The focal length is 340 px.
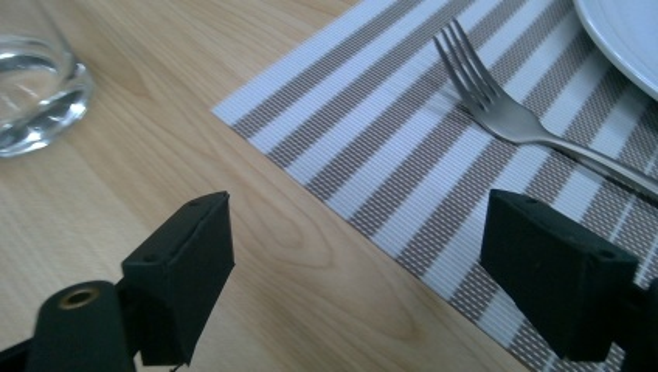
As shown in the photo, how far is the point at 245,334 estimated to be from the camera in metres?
0.112

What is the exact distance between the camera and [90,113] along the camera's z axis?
155mm

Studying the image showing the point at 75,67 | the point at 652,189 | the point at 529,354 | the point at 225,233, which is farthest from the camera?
the point at 75,67

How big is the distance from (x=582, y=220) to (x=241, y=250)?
133 millimetres

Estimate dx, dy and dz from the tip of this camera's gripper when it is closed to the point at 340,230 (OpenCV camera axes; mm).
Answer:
(-4, 10, 17)

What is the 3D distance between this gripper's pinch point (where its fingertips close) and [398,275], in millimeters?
32

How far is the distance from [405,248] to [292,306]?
0.046m

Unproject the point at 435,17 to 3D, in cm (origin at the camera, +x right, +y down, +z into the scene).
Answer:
(6.0, -9.5, 19.0)

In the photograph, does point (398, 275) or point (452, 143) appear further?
point (452, 143)

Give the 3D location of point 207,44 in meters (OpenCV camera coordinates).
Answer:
(-0.064, -0.075, 0.178)

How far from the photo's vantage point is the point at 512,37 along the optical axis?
18.2cm

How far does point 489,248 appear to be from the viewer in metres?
0.092

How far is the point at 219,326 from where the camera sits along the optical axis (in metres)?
0.113

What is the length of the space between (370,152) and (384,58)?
0.060 metres

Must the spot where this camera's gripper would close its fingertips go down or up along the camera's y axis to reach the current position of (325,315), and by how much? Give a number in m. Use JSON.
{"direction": "down", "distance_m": 0.038}

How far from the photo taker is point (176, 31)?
0.182m

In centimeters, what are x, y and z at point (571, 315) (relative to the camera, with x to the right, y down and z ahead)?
(4.8, 2.6, 6.6)

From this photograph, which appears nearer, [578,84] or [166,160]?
[166,160]

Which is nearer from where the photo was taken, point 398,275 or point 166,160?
point 398,275

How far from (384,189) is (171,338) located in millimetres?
94

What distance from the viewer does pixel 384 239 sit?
0.419 feet

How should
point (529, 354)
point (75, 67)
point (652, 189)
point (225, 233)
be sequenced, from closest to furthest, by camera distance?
1. point (225, 233)
2. point (529, 354)
3. point (652, 189)
4. point (75, 67)

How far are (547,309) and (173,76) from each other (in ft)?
0.575

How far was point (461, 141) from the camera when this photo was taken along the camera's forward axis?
5.88 inches

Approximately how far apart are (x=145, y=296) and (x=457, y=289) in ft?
0.325

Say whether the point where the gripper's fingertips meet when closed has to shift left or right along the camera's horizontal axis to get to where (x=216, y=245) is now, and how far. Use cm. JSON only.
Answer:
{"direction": "left", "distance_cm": 3.6}

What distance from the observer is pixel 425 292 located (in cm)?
11.9
